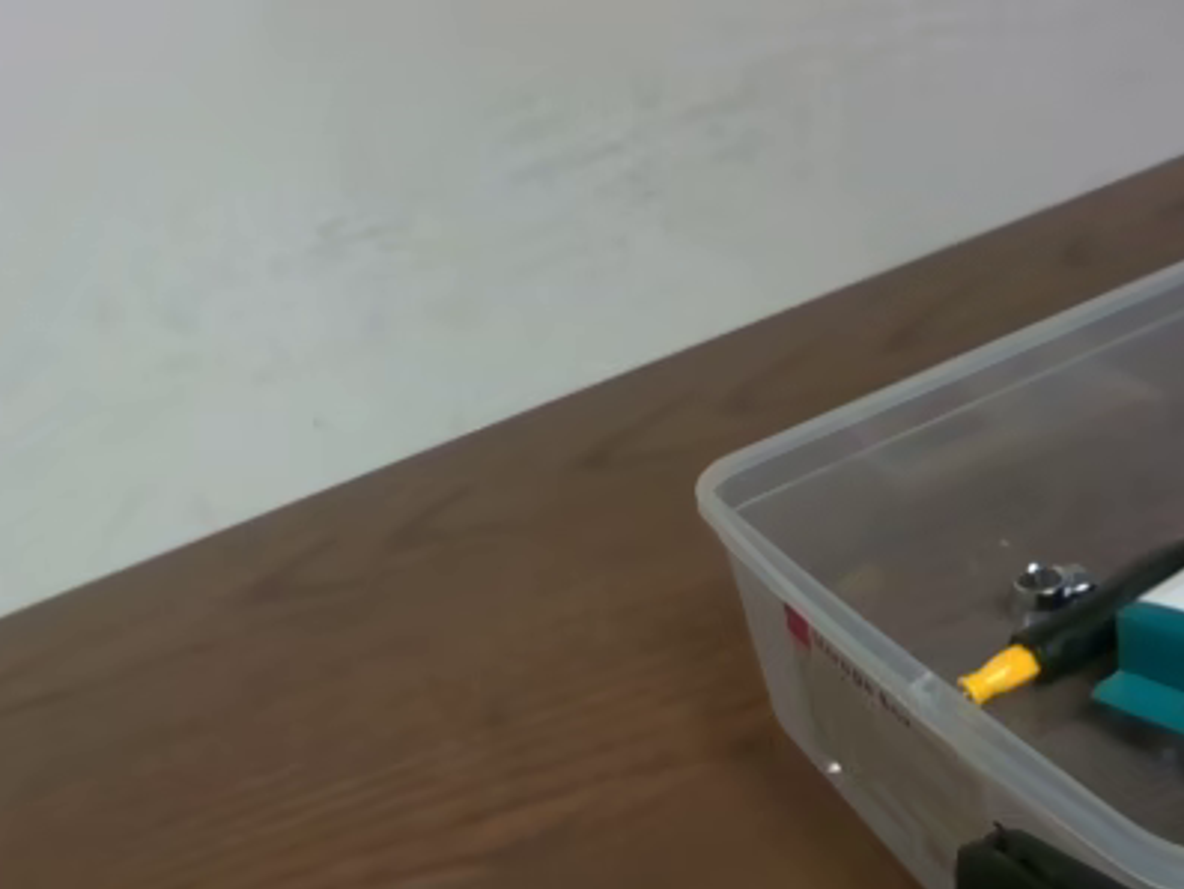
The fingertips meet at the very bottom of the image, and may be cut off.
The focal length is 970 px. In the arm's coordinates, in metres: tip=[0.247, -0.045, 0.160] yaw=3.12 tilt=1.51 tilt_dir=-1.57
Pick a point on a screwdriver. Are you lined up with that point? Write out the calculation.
Screwdriver: at (1066, 639)
Spot straight below the gripper: below the picture
Error right in the picture ≈ 0.150 m
Error up in the picture ≈ 0.188 m
Picture right, in the arm's axes = (cos(yaw), sin(yaw)) = (cos(3.12), sin(3.12)) = (-1.000, 0.022)
Picture up, in the arm's axes = (-sin(yaw), cos(yaw)) = (-0.022, -1.000)
Move = error right * picture right + error up * picture up = 0.150 * (-1.000, 0.022) + 0.188 * (-0.022, -1.000) = (-0.154, -0.185) m
New position = tip + move = (0.247, -0.045) + (-0.154, -0.185) = (0.093, -0.230) m
Distance to move = sqrt((-0.154)^2 + (-0.185)^2) = 0.241 m
Lined up (within 0.02 m)? 0.241 >= 0.02, so no
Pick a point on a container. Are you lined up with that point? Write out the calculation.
Container: at (1131, 428)
Spot straight below the gripper: below the picture
Error right in the picture ≈ 0.206 m
Error up in the picture ≈ 0.258 m
Picture right, in the arm's axes = (cos(yaw), sin(yaw)) = (cos(3.12), sin(3.12)) = (-1.000, 0.022)
Picture up, in the arm's axes = (-sin(yaw), cos(yaw)) = (-0.022, -1.000)
Move = error right * picture right + error up * picture up = 0.206 * (-1.000, 0.022) + 0.258 * (-0.022, -1.000) = (-0.212, -0.253) m
New position = tip + move = (0.247, -0.045) + (-0.212, -0.253) = (0.035, -0.298) m
Distance to move = sqrt((-0.212)^2 + (-0.253)^2) = 0.330 m
Lined up (within 0.02 m)? 0.330 >= 0.02, so no
